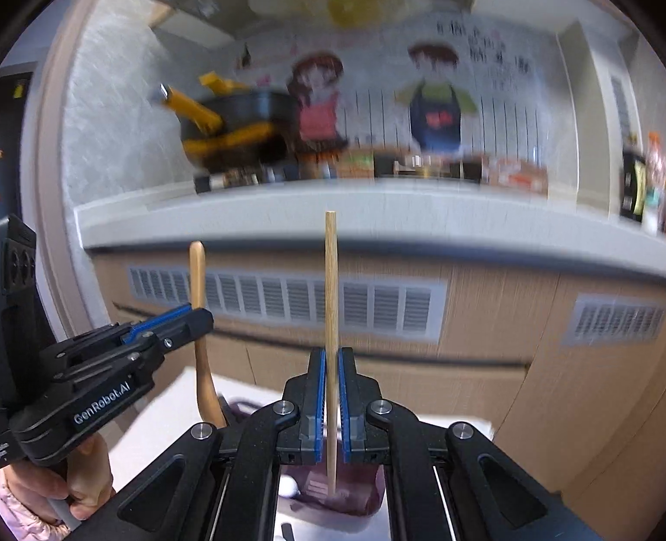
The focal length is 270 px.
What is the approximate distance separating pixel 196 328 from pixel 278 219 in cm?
17.1

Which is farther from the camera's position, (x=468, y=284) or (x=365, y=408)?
(x=468, y=284)

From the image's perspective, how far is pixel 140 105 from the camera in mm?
543

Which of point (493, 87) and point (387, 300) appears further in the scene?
point (493, 87)

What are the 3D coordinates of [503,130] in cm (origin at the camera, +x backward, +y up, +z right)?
(-62.7, 45.1, 53.4)

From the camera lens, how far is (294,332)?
36.7 cm

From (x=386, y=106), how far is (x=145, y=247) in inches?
29.98

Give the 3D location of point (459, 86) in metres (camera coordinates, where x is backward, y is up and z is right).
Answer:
(-0.619, 0.587, 0.396)

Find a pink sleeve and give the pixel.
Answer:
(24,523)

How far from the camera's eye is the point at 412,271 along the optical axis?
11.59 inches

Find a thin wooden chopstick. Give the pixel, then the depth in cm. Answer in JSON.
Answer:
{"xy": [331, 295], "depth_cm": 13.1}

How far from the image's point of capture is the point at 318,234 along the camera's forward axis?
285 mm

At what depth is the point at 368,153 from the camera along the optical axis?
783 mm

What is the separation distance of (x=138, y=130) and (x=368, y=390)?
2.988 feet

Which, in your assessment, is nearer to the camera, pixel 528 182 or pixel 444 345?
pixel 444 345

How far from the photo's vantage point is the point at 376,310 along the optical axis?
32.2 cm

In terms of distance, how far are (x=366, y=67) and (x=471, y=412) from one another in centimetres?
95.3

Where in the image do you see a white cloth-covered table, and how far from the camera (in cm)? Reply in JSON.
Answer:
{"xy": [168, 416], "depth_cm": 34.1}

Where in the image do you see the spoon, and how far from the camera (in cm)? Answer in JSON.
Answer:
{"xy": [199, 295], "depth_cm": 15.9}

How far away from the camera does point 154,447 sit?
275mm

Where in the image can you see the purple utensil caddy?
(358, 502)

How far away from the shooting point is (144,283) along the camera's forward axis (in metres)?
0.44
